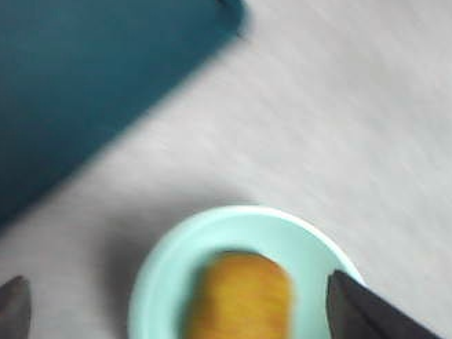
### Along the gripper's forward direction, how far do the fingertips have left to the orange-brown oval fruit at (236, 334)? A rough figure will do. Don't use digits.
one hundred fifty-one millimetres

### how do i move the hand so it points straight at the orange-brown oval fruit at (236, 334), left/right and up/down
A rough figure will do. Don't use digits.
right: twenty-six millimetres, down: one hundred twenty-six millimetres

